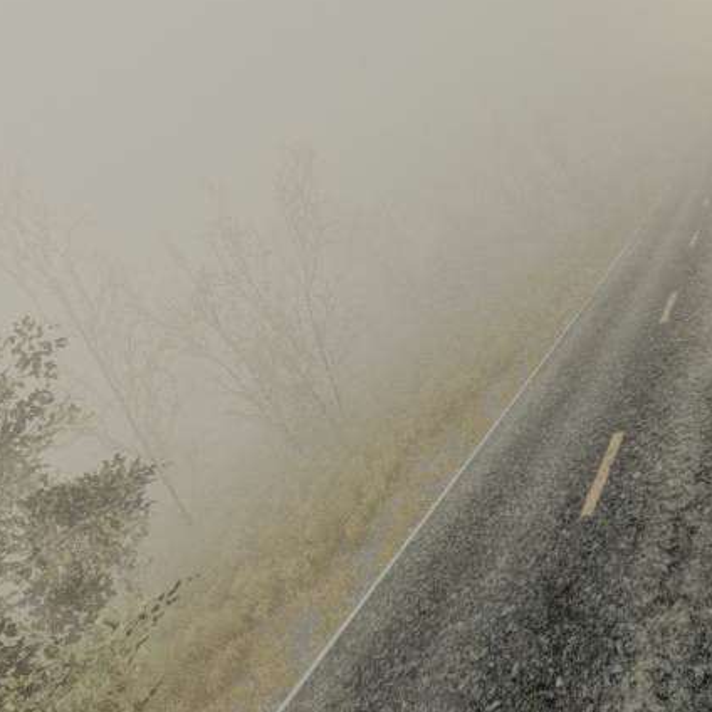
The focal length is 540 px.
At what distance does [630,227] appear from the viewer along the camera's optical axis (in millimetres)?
26461

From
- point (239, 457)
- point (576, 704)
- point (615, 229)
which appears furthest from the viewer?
point (239, 457)

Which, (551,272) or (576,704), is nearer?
(576,704)

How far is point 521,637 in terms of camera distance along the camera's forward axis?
5.26 meters

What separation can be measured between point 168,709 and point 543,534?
6.98m

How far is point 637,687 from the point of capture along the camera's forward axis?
4013mm

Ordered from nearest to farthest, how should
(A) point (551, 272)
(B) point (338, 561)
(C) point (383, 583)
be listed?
1. (C) point (383, 583)
2. (B) point (338, 561)
3. (A) point (551, 272)

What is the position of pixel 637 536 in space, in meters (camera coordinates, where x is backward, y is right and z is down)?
(-5.35, 2.83, 1.78)

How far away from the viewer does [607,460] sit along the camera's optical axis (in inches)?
274

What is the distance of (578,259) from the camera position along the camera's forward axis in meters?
24.8

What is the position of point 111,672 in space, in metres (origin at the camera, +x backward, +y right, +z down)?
(-8.16, -3.12, 4.07)

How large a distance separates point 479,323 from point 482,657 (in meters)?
23.1

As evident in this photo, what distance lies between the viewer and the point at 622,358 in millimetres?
9890

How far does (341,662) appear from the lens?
7.20m

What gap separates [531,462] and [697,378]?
277 centimetres

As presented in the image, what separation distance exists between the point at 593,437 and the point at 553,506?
1.52 m

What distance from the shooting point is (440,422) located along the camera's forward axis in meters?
14.6

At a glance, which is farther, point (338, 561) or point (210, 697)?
point (338, 561)

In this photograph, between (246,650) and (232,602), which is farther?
(232,602)

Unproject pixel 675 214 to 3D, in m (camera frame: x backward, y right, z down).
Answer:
(-20.65, 13.52, -5.95)

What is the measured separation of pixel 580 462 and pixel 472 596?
240 centimetres

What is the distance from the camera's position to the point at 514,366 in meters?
15.8
